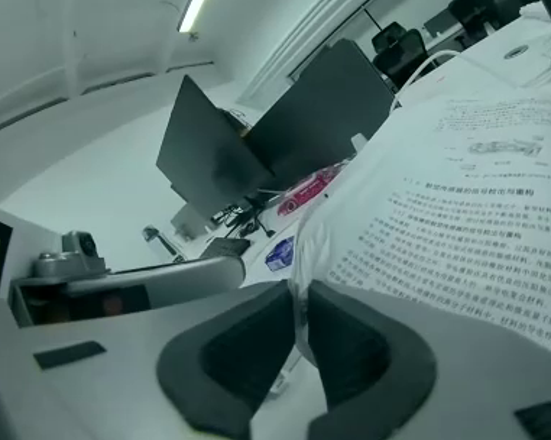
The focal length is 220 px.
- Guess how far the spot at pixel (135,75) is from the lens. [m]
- Around 2.797 meters.
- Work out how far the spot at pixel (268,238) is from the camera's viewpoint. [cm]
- Around 54.5 centimeters.
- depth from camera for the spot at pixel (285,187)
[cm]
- Around 75.0 centimeters.
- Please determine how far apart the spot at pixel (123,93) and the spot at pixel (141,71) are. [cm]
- Around 56.7 centimeters.
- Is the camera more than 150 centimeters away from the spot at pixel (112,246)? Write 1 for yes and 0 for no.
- 1
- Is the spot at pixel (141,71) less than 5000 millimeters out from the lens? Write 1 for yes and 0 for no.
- 1
